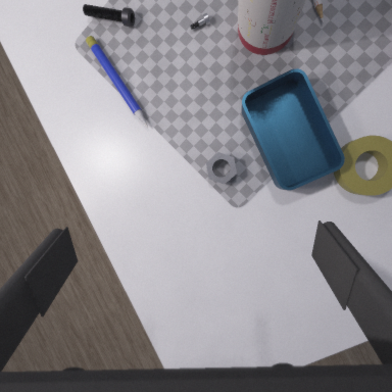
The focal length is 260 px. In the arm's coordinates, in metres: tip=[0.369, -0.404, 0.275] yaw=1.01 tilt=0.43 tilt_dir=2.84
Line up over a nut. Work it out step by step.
Nut: pixel (216, 158)
Going straight down, the gripper lands at: (220, 204)
Error right in the picture ≈ -0.002 m
Error up in the picture ≈ 0.053 m
Picture right, in the arm's axes = (cos(yaw), sin(yaw)) = (cos(1.01), sin(1.01)) = (0.532, 0.847)
Picture up, in the arm's axes = (-sin(yaw), cos(yaw)) = (-0.847, 0.532)
Move = error right * picture right + error up * picture up = -0.002 * (0.532, 0.847) + 0.053 * (-0.847, 0.532) = (-0.046, 0.027) m
Goal = tip + move = (0.369, -0.404) + (-0.046, 0.027) = (0.323, -0.377) m
Distance to move = sqrt((-0.046)^2 + 0.027^2) = 0.053 m
Lined up to begin with (within 0.02 m)? 0.053 >= 0.02, so no
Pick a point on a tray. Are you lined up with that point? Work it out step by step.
Tray: pixel (291, 131)
Going straight down, the gripper lands at: (220, 204)
Error right in the picture ≈ 0.083 m
Error up in the picture ≈ 0.083 m
Picture right, in the arm's axes = (cos(yaw), sin(yaw)) = (cos(1.01), sin(1.01)) = (0.532, 0.847)
Picture up, in the arm's axes = (-sin(yaw), cos(yaw)) = (-0.847, 0.532)
Move = error right * picture right + error up * picture up = 0.083 * (0.532, 0.847) + 0.083 * (-0.847, 0.532) = (-0.026, 0.114) m
Goal = tip + move = (0.369, -0.404) + (-0.026, 0.114) = (0.343, -0.290) m
Distance to move = sqrt((-0.026)^2 + 0.114^2) = 0.117 m
Lined up (within 0.02 m)? 0.117 >= 0.02, so no
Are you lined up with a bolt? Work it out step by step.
Bolt: pixel (201, 22)
Going straight down, the gripper lands at: (220, 204)
Error right in the picture ≈ -0.016 m
Error up in the picture ≈ 0.210 m
Picture right, in the arm's axes = (cos(yaw), sin(yaw)) = (cos(1.01), sin(1.01)) = (0.532, 0.847)
Picture up, in the arm's axes = (-sin(yaw), cos(yaw)) = (-0.847, 0.532)
Move = error right * picture right + error up * picture up = -0.016 * (0.532, 0.847) + 0.210 * (-0.847, 0.532) = (-0.186, 0.098) m
Goal = tip + move = (0.369, -0.404) + (-0.186, 0.098) = (0.183, -0.306) m
Distance to move = sqrt((-0.186)^2 + 0.098^2) = 0.210 m
Lined up (within 0.02 m)? 0.210 >= 0.02, so no
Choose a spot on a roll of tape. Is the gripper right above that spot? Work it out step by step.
Roll of tape: pixel (385, 165)
Going straight down, the gripper lands at: (220, 204)
Error right in the picture ≈ 0.177 m
Error up in the picture ≈ 0.040 m
Picture right, in the arm's axes = (cos(yaw), sin(yaw)) = (cos(1.01), sin(1.01)) = (0.532, 0.847)
Picture up, in the arm's axes = (-sin(yaw), cos(yaw)) = (-0.847, 0.532)
Move = error right * picture right + error up * picture up = 0.177 * (0.532, 0.847) + 0.040 * (-0.847, 0.532) = (0.060, 0.171) m
Goal = tip + move = (0.369, -0.404) + (0.060, 0.171) = (0.429, -0.233) m
Distance to move = sqrt(0.060^2 + 0.171^2) = 0.181 m
Lined up (within 0.02 m)? 0.181 >= 0.02, so no
